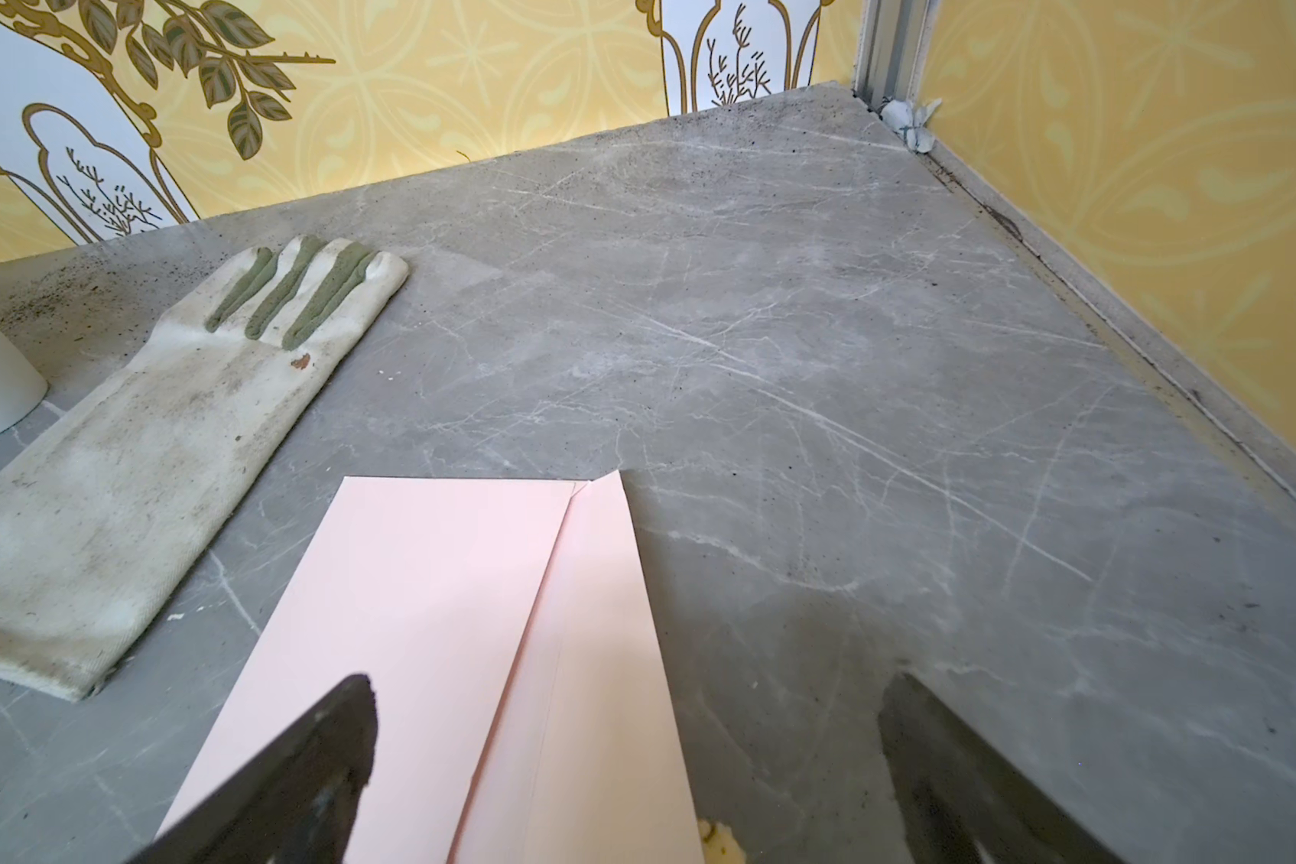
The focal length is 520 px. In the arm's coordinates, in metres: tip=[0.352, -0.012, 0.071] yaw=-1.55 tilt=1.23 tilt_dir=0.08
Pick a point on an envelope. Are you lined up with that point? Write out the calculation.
Envelope: at (465, 588)
Where the gripper would land if it went straight down: (656, 782)
Offset right in the image: about -0.067 m
Offset up in the image: about 0.056 m
Image right, in the arm's axes = (cos(yaw), sin(yaw)) = (cos(-1.55), sin(-1.55)) = (0.021, -1.000)
Image up, in the arm's axes = (-sin(yaw), cos(yaw)) = (1.000, 0.021)
Move = offset right * image right + offset up * image up = -0.067 * (0.021, -1.000) + 0.056 * (1.000, 0.021) = (0.055, 0.068) m
Target = tip + move = (0.352, -0.012) + (0.055, 0.068) = (0.407, 0.056) m
Length of the move = sqrt(0.055^2 + 0.068^2) = 0.087 m
Lined up (within 0.02 m)? 0.087 >= 0.02, so no
